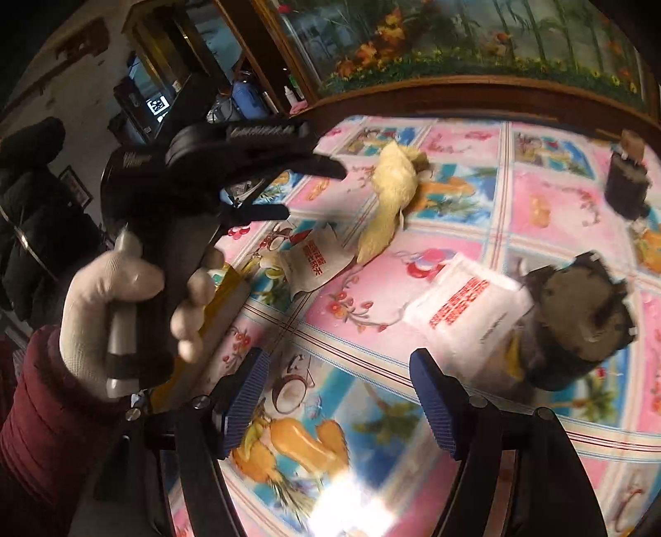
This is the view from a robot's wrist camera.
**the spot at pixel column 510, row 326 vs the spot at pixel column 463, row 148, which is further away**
Looking at the spot at pixel column 510, row 326 and the spot at pixel column 463, row 148, the one further back is the spot at pixel column 463, row 148.

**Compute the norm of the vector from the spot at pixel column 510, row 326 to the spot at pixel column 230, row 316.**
In the real scene, the spot at pixel column 510, row 326 and the spot at pixel column 230, row 316 are separated by 10.2 inches, point to point.

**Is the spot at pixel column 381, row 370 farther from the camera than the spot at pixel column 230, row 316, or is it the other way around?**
For the spot at pixel column 381, row 370 versus the spot at pixel column 230, row 316, the deeper object is the spot at pixel column 230, row 316.

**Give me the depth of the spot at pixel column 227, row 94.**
By my estimate, the spot at pixel column 227, row 94 is 49.2 inches from the camera.

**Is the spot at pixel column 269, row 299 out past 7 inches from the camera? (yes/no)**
Yes

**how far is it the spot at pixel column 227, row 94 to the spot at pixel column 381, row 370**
The segment joining the spot at pixel column 227, row 94 and the spot at pixel column 381, row 370 has a length of 74.7 inches.

